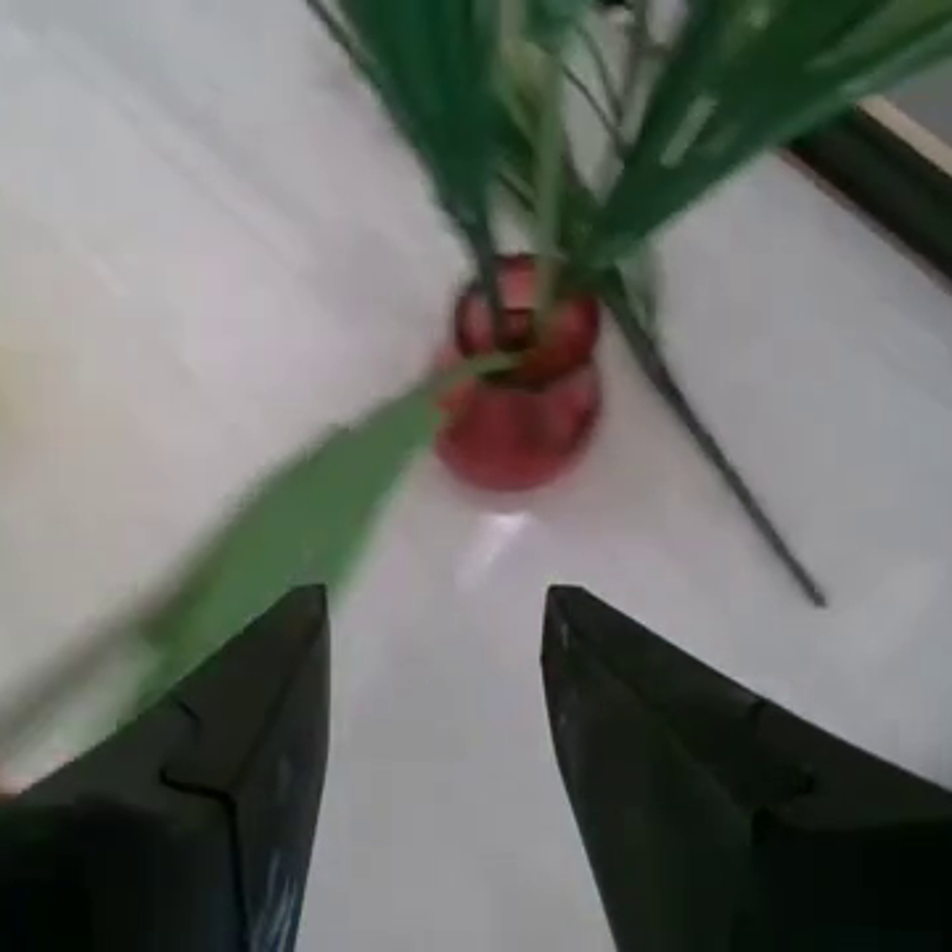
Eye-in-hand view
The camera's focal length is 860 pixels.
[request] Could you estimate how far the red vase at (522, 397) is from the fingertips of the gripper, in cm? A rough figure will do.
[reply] 18
